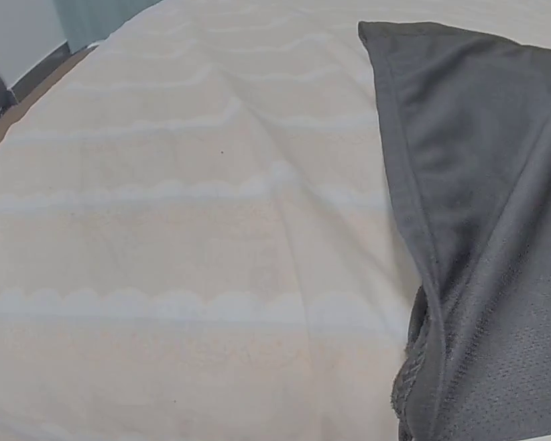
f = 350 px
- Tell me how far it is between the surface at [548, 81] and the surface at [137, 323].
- 34.9cm.
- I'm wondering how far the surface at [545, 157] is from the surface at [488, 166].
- 4.0cm.
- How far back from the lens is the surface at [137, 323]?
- 17.0cm.
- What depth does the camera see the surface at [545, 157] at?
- 17.6cm.
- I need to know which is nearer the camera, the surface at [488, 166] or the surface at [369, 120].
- The surface at [488, 166].
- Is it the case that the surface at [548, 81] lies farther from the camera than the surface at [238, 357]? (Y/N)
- Y.
